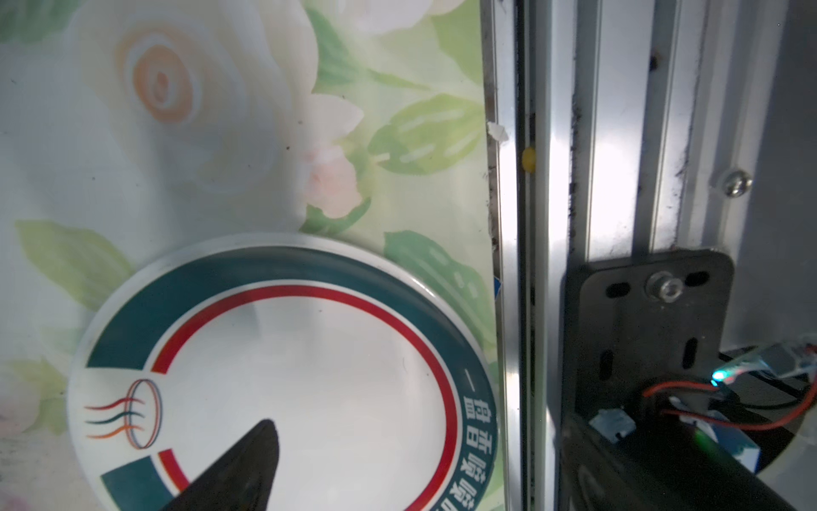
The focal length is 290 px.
Prompt: Is the claim 'the metal rail at 552,177 is not on the right side of the photo' correct?
Response: no

Prompt: Suppose the picture is rotated 360 degrees. Which side of the gripper would the metal rail at 552,177 then be on, right or left?
Response: right

